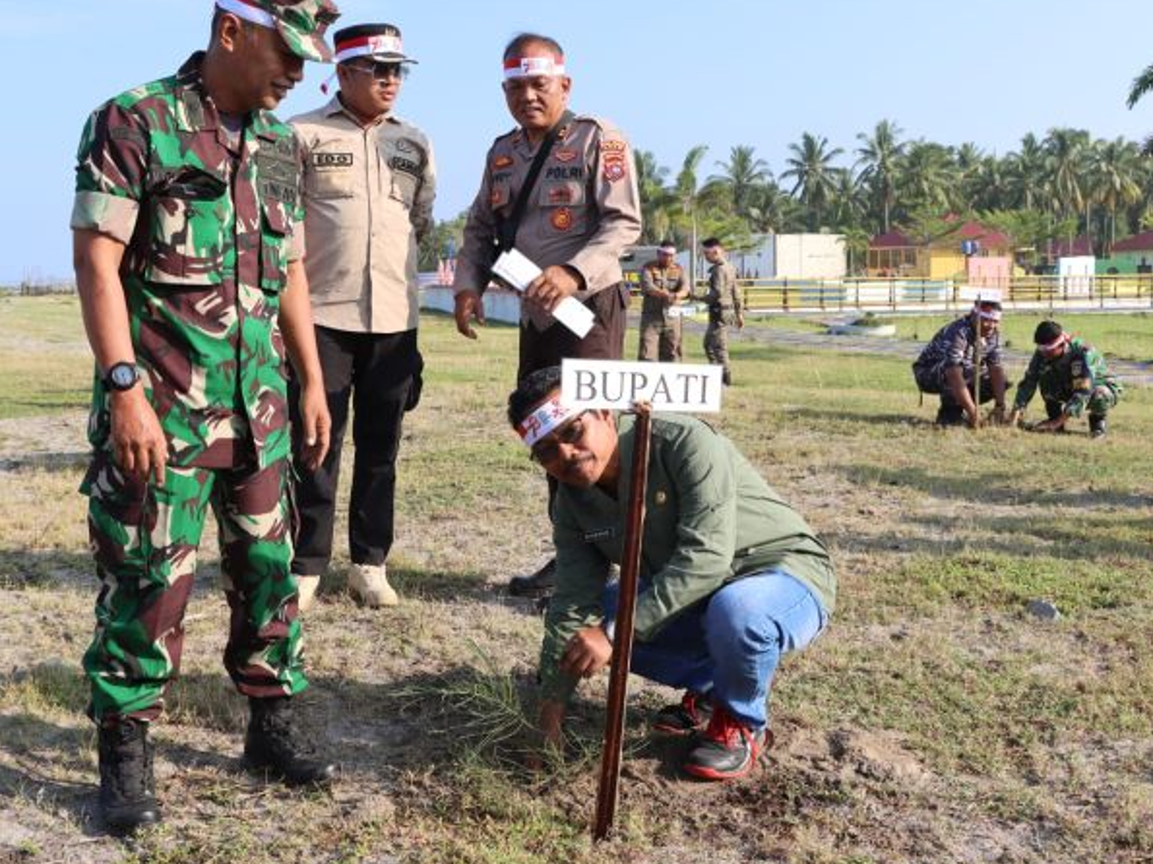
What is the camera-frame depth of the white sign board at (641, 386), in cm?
248.8
